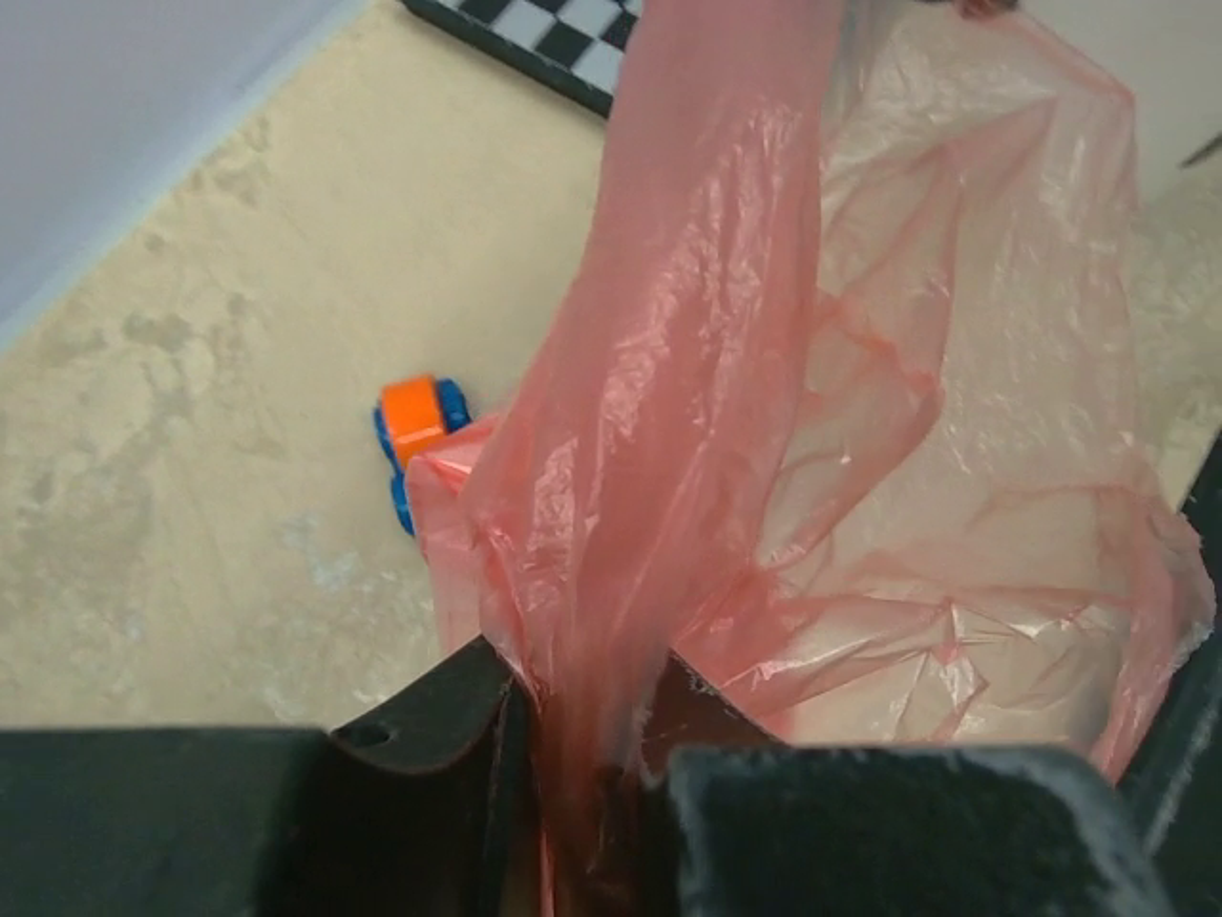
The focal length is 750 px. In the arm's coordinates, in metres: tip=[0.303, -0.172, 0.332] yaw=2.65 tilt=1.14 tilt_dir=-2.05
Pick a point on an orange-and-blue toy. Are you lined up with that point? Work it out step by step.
Orange-and-blue toy: at (422, 409)
Spot straight below the gripper: (615, 661)
Offset right in the picture ≈ -0.112 m
Offset up in the picture ≈ 0.141 m
Picture right, in the arm's axes = (cos(yaw), sin(yaw)) = (cos(2.65), sin(2.65)) = (-0.882, 0.472)
Picture up, in the arm's axes = (-sin(yaw), cos(yaw)) = (-0.472, -0.882)
Move = offset right × picture right + offset up × picture up = -0.112 × (-0.882, 0.472) + 0.141 × (-0.472, -0.882) = (0.032, -0.177) m
Goal = tip + move = (0.303, -0.172) + (0.032, -0.177) = (0.335, -0.349) m
Length of the move = √(0.032² + (-0.177)²) = 0.180 m
Lined up (within 0.02 m)? 0.180 ≥ 0.02, so no
